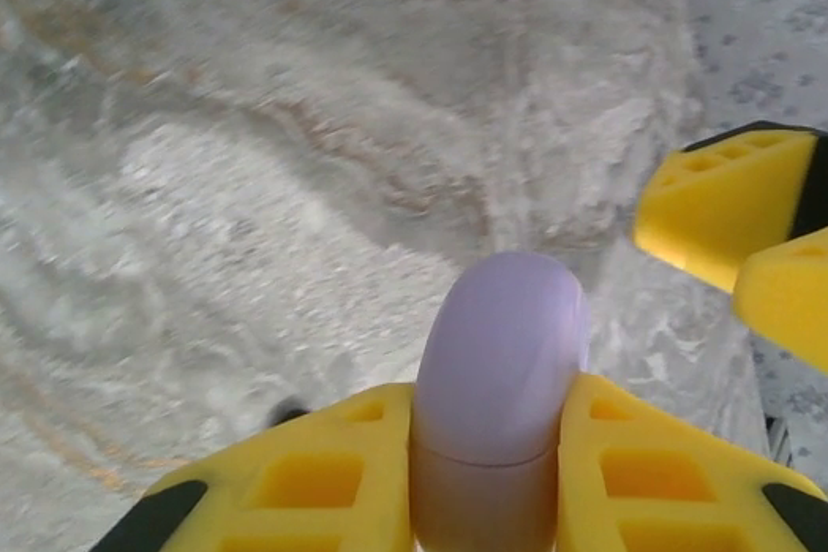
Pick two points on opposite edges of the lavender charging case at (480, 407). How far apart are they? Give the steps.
Physical span: about 1.9 cm
Edges: (413, 396), (560, 422)
Span in pixels = sqrt((560 - 413)^2 + (422 - 396)^2) = 149 px
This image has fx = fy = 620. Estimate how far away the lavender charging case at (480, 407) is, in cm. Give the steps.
Distance = focal length * physical span / span in pixels = 620 * 1.9 / 149 = 7.9 cm
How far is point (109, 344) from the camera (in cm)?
16.0
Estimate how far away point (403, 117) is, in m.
0.259
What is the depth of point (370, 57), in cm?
24.8
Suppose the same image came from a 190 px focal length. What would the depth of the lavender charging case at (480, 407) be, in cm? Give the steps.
Distance = focal length * physical span / span in pixels = 190 * 1.9 / 149 = 2.4 cm
